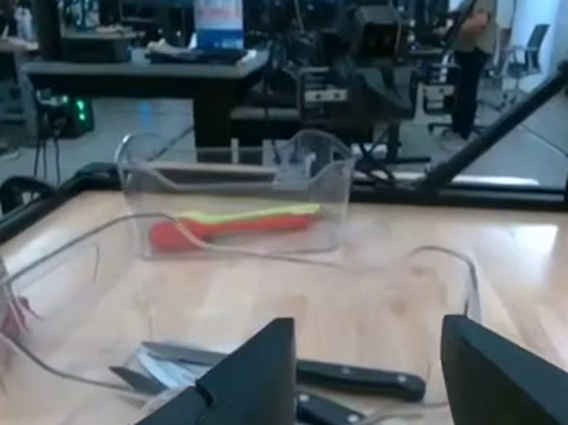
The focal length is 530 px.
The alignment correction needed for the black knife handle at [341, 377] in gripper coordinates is 7 millimeters right and 151 millimeters down.
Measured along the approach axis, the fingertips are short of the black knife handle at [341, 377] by 205 millimeters.
